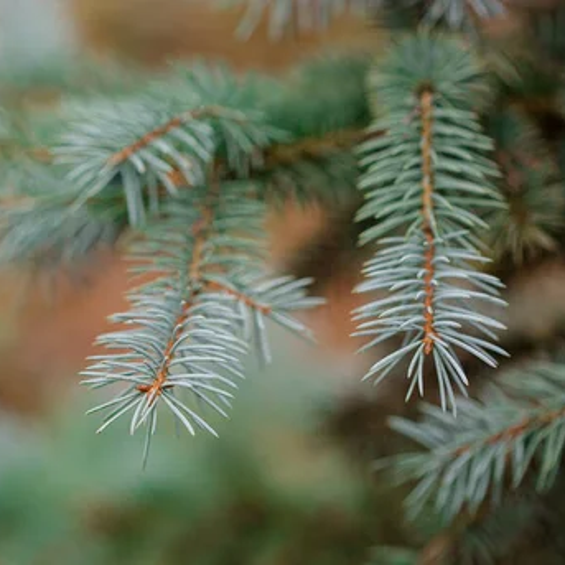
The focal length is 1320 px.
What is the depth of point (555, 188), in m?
0.45
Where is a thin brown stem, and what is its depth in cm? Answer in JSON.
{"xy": [427, 219], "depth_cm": 37.8}
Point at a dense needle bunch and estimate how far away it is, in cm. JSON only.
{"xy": [427, 214], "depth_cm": 37.8}
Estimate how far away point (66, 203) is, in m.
0.44
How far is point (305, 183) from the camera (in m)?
0.46
